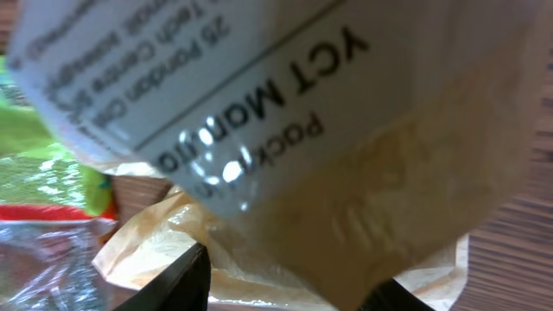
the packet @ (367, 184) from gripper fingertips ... 4 centimeters
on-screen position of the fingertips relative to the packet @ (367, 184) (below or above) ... below
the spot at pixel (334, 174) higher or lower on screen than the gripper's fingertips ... higher
